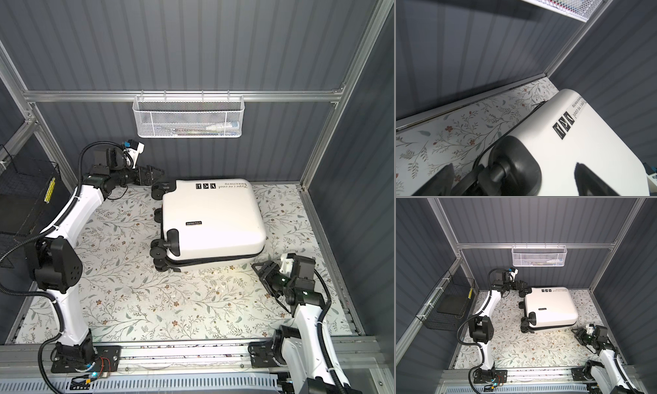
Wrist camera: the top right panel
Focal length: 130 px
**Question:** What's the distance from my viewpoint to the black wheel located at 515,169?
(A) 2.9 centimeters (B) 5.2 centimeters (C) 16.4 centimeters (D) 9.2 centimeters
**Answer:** (C)

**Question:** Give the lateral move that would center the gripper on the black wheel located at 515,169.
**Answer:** right: 0.3 centimeters

